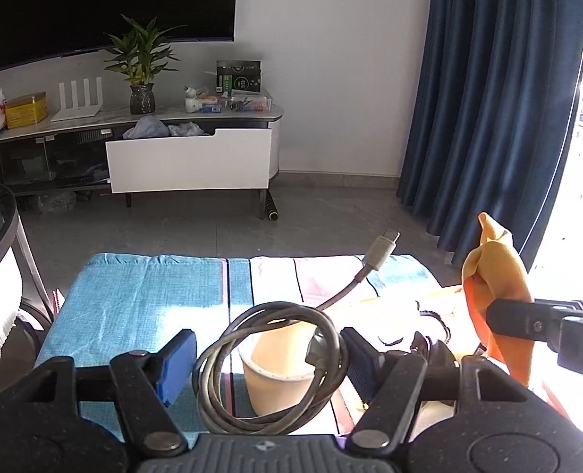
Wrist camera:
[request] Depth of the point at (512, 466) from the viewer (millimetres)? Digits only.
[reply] 44
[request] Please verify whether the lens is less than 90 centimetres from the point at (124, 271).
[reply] Yes.
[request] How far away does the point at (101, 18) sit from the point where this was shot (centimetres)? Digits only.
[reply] 110.6
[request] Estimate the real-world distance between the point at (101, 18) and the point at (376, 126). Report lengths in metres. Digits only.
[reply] 1.377
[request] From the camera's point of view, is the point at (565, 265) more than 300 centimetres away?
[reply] No.
